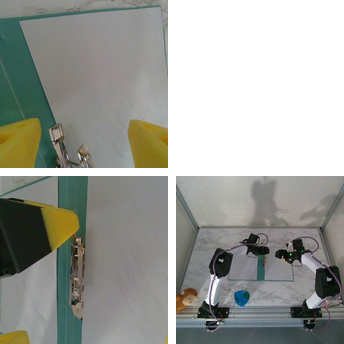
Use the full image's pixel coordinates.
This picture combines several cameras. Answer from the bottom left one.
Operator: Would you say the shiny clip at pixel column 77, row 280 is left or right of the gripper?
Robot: Left
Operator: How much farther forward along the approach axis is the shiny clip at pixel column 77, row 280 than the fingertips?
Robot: 11.8cm
